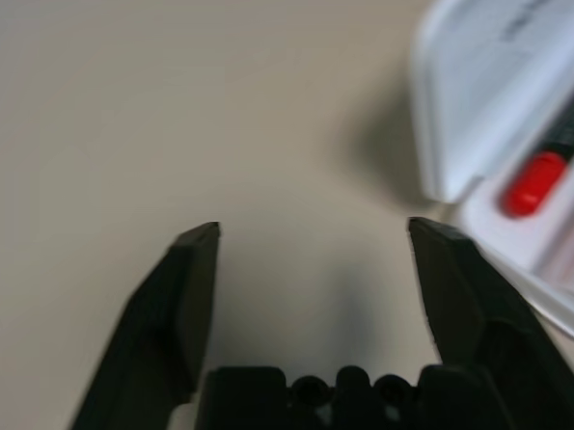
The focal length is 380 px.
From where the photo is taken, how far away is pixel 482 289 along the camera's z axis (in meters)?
0.083

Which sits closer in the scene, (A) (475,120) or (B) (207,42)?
(A) (475,120)

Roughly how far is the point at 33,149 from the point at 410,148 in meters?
0.201

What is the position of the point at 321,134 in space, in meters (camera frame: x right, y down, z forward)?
(0.019, -0.044, 0.208)

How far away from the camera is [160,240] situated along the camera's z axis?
0.589 feet

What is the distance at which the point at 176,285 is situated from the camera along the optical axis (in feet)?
0.282

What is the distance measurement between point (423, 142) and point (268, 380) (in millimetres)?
123

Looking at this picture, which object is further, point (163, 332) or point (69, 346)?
point (69, 346)

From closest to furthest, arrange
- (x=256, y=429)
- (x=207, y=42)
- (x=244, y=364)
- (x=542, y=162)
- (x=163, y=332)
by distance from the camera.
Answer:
(x=256, y=429), (x=163, y=332), (x=244, y=364), (x=542, y=162), (x=207, y=42)

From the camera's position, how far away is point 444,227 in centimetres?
11.2

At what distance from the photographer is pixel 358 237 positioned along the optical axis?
0.593ft

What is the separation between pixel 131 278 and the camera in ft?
0.562

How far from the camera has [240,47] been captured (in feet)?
0.775

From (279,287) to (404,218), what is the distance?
70 mm

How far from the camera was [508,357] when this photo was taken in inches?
2.94

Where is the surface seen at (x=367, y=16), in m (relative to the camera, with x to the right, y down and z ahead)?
(0.052, -0.130, 0.251)

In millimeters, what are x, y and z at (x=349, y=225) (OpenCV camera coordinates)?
(30, 5, 184)

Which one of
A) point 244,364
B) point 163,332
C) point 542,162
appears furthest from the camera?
point 542,162

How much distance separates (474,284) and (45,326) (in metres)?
0.166

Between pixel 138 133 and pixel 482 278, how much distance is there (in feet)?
0.601

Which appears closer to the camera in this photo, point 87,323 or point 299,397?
point 299,397

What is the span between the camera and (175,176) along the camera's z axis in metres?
0.195
